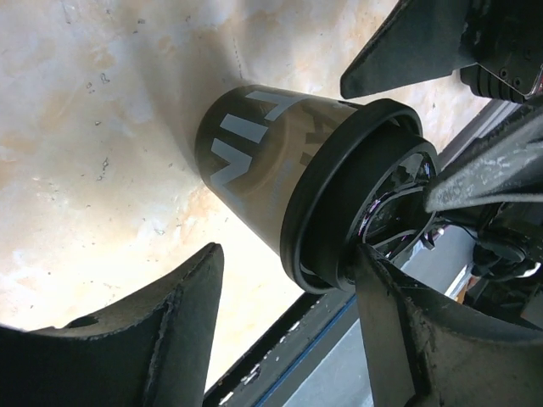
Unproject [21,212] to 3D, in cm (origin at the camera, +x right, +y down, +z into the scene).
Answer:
(-10.5, 0.4, 15.7)

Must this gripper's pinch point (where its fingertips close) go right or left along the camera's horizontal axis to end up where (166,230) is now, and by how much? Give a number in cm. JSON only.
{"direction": "left", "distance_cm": 6.6}

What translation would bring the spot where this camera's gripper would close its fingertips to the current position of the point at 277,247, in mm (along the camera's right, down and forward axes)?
(-4, -1, 2)

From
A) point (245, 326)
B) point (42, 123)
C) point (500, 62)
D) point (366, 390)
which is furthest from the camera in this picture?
point (366, 390)

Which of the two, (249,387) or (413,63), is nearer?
(413,63)

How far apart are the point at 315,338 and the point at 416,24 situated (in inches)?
14.04

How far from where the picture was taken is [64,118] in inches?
6.00

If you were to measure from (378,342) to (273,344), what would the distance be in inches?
11.22

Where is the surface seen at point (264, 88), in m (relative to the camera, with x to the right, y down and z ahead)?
(-0.004, -0.061, 0.194)

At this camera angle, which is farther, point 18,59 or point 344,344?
point 344,344

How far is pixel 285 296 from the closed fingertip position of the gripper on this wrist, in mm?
203

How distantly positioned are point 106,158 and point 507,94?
0.374 meters

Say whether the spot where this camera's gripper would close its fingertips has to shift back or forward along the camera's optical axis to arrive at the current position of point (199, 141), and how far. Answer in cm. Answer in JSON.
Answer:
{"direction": "forward", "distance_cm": 4.8}

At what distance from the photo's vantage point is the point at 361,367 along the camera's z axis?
60.0cm

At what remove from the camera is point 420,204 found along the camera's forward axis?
0.522 ft

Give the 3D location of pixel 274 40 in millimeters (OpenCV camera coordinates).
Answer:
(2, -92, 206)

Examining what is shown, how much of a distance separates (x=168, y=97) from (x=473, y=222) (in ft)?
1.386

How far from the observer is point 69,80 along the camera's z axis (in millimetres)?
147

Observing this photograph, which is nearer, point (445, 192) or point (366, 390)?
point (445, 192)

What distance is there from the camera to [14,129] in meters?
0.142

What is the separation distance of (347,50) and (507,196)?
16.6cm

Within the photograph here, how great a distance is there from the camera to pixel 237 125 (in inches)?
6.91

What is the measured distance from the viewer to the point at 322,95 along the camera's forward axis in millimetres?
254

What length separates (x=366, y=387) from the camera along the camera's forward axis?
2.216ft

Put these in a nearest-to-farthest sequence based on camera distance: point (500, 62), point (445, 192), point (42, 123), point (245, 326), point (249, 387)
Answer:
point (445, 192) → point (42, 123) → point (500, 62) → point (245, 326) → point (249, 387)

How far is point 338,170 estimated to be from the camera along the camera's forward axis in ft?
0.442

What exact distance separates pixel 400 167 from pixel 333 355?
1.331ft
